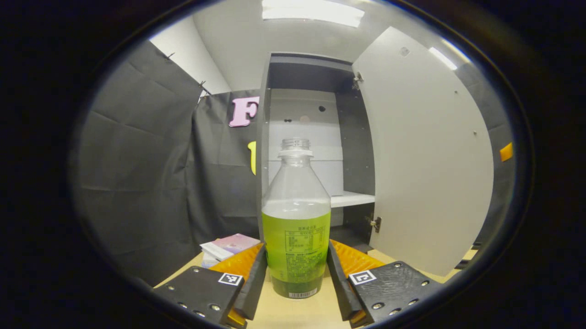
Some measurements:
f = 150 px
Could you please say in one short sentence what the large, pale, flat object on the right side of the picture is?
It is the open door of a cabinet.
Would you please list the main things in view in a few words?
Bottle, gripper fingers, open cabinet, dark curtain, letter F
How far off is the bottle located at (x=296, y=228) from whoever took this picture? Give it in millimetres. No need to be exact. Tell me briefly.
Somewhere near 101 mm.
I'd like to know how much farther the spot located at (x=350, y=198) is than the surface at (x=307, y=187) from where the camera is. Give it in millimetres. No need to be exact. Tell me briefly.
Around 329 mm deeper.
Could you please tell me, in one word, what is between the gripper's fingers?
Bottle
